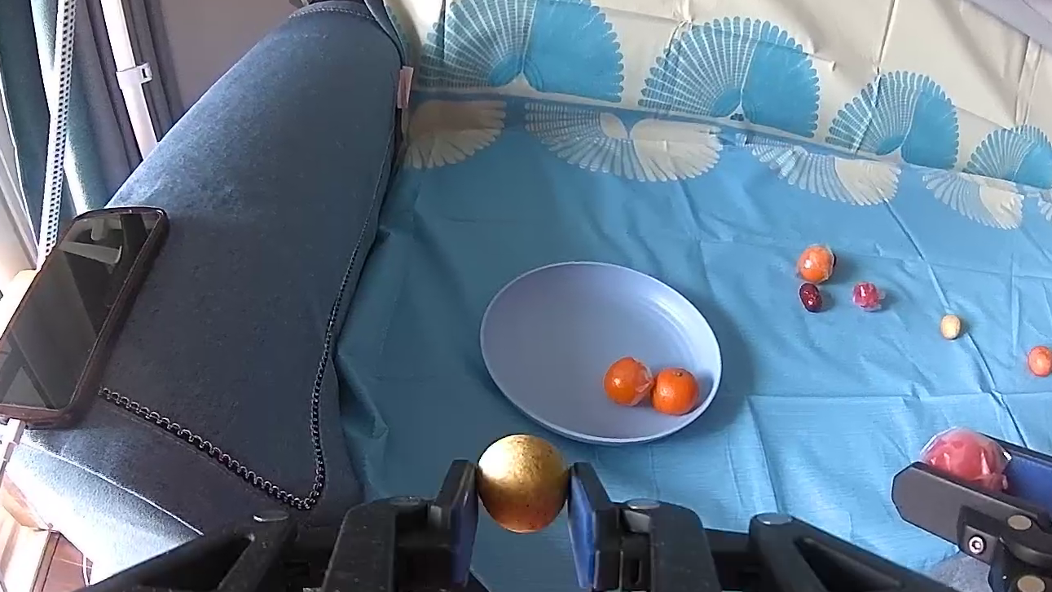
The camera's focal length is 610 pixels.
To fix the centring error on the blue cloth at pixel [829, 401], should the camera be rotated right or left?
right

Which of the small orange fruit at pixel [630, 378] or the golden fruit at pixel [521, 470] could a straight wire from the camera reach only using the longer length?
the small orange fruit

